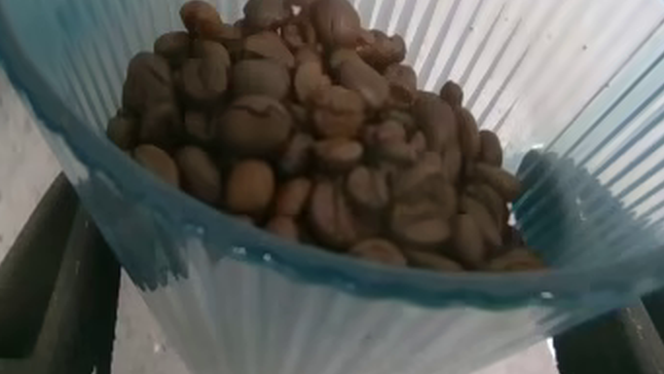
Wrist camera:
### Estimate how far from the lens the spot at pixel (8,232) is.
roughly 232 mm

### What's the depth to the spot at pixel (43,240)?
roughly 89 mm

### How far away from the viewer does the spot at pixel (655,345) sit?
roughly 88 mm

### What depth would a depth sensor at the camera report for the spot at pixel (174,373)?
roughly 278 mm

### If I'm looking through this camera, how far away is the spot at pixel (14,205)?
roughly 234 mm

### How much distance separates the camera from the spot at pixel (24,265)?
roughly 84 mm

